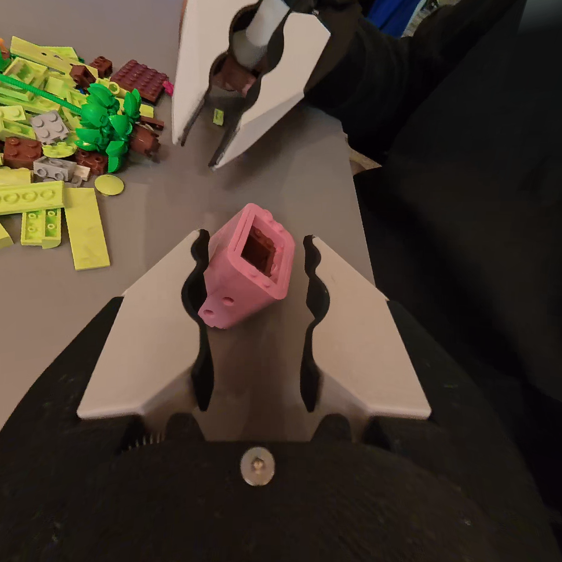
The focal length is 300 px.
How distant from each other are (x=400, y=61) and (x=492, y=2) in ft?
0.278

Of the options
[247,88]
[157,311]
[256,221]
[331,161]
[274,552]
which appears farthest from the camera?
[331,161]

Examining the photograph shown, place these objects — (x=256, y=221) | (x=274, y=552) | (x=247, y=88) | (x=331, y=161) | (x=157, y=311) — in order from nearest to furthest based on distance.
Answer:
(x=274, y=552)
(x=157, y=311)
(x=256, y=221)
(x=247, y=88)
(x=331, y=161)

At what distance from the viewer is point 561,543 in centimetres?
19.8

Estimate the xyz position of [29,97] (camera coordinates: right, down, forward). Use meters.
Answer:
(-0.146, -0.106, 0.156)

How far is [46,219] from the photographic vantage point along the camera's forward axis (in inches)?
5.67

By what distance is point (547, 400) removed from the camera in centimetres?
19.7

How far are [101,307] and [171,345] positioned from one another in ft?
0.303

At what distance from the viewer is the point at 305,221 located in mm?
239

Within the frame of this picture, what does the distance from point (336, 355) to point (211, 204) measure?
0.160 meters

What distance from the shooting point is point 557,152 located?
198 millimetres

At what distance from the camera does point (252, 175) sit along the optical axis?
0.770 feet

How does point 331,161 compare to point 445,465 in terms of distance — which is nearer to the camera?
point 445,465

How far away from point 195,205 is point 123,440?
0.543 ft

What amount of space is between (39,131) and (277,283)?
6.34 inches

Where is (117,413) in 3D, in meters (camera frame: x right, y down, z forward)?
(-0.034, 0.028, 0.061)

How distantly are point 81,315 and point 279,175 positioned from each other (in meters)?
0.182

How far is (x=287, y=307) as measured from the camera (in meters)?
0.195

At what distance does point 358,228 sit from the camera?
0.264 meters

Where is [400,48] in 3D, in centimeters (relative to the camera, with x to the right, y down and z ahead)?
(13.5, -26.5, 33.1)

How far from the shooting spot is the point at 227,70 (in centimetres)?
19.5

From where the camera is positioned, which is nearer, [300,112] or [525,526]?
[525,526]

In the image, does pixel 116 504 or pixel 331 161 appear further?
pixel 331 161
